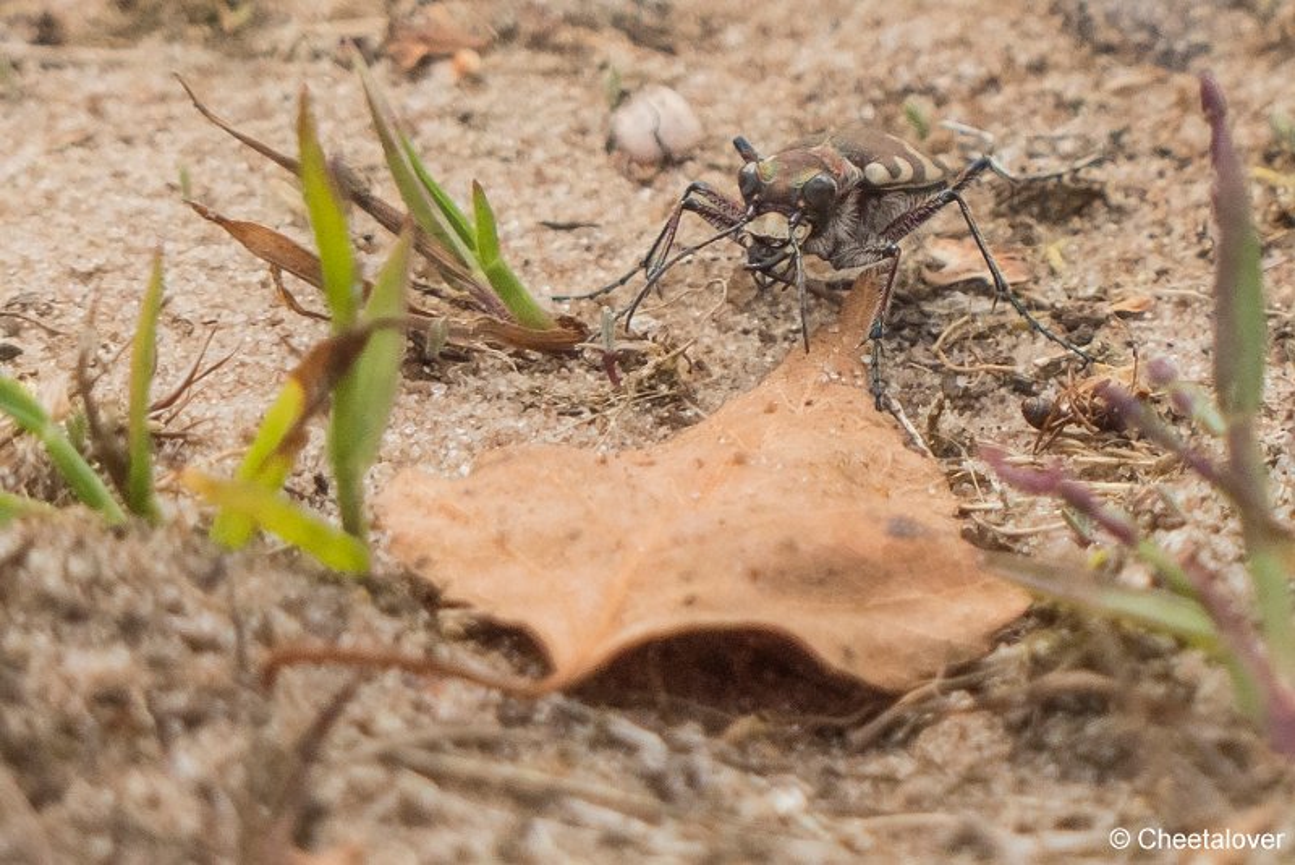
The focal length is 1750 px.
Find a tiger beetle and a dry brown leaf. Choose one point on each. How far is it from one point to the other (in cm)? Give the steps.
Tiger beetle: at (827, 219), depth ~ 6.7 cm
Dry brown leaf: at (722, 535), depth ~ 4.8 cm
Gap in the image plane ~ 1.2 cm
Depth gap = 6.7 - 4.8 = 1.9 cm
Distance = sqrt(gap in the image plane**2 + depth gap**2) = sqrt(1.2**2 + 1.9**2) = 2.2 cm
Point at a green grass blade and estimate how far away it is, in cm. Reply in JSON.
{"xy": [368, 389], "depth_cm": 4.8}
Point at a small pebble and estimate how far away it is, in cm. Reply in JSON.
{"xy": [654, 127], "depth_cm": 7.7}
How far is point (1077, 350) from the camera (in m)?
0.06
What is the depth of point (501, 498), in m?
0.05
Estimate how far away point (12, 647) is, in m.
0.04
